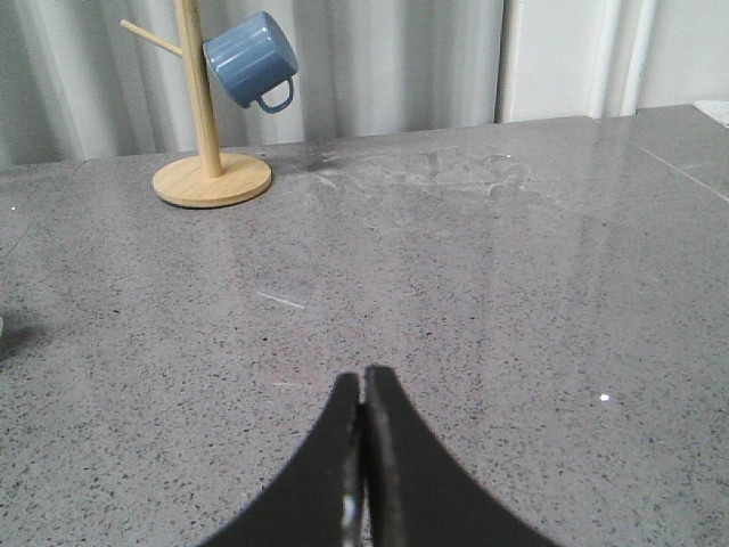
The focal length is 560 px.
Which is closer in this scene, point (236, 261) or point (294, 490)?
point (294, 490)

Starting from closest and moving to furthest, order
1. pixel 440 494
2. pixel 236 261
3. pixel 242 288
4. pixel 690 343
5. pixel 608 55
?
pixel 440 494 < pixel 690 343 < pixel 242 288 < pixel 236 261 < pixel 608 55

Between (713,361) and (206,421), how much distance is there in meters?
0.314

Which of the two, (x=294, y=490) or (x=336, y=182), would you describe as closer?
(x=294, y=490)

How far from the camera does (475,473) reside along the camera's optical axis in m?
0.292

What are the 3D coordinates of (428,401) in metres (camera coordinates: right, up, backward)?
(0.041, -0.084, -0.335)

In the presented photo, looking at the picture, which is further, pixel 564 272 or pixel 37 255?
pixel 37 255

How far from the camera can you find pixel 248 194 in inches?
23.23

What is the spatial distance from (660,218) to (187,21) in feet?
1.558

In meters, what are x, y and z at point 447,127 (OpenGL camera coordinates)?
(0.123, 0.190, -0.801)

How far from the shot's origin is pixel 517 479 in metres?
0.288

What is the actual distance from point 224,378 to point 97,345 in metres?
0.104

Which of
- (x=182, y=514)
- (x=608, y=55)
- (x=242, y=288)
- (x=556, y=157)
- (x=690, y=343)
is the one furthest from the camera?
(x=608, y=55)

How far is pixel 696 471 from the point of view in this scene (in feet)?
0.943

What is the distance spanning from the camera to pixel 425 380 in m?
0.352

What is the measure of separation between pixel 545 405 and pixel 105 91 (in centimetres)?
64.3

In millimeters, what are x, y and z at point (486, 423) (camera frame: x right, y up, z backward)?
(72, -92, -320)

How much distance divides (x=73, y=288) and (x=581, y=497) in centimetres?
39.9

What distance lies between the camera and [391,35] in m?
0.728

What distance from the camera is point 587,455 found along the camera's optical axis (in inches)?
11.75

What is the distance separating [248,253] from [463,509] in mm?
447

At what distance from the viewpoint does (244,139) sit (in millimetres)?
769

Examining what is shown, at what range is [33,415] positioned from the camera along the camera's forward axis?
0.340 m
